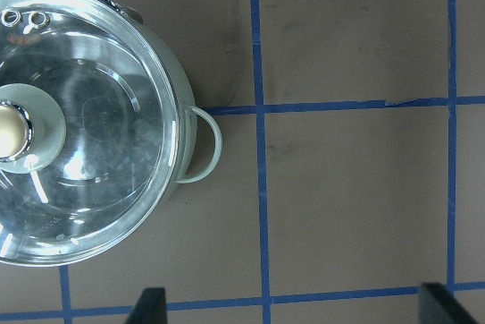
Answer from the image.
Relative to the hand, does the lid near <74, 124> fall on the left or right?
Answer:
left
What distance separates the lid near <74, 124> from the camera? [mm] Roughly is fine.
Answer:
389 millimeters
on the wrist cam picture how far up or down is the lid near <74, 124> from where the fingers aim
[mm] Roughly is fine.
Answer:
up: 52 millimeters
